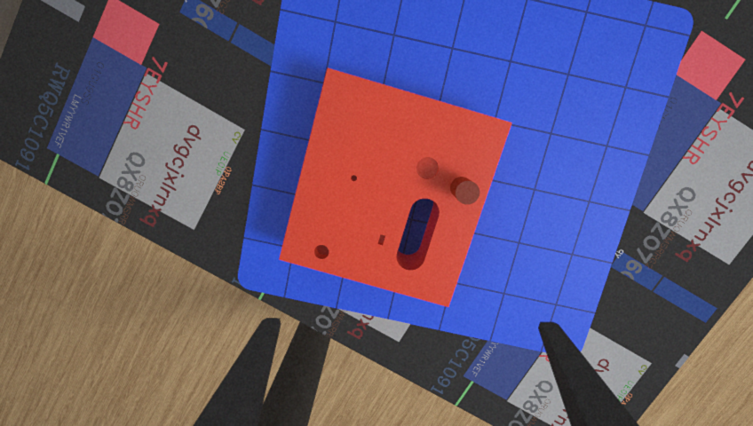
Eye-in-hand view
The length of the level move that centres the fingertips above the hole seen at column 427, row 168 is 4.1 centimetres.
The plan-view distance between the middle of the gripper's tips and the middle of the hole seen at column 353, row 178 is 4.1 centimetres.
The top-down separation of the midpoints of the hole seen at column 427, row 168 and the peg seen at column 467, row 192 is 3.3 centimetres.
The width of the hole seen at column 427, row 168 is 1.9 centimetres.
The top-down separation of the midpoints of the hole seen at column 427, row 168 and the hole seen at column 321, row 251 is 11.7 centimetres.
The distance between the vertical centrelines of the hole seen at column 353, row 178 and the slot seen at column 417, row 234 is 7.4 centimetres.
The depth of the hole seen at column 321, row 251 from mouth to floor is 1.3 centimetres.
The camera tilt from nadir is 11 deg.
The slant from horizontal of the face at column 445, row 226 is 0 deg.
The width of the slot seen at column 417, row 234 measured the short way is 2.5 centimetres.
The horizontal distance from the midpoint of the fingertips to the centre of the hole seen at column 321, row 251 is 7.7 centimetres.
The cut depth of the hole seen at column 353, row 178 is 0.8 centimetres.
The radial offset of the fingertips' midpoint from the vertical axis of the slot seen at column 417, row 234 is 3.4 centimetres.
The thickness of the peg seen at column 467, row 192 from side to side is 1.9 centimetres.
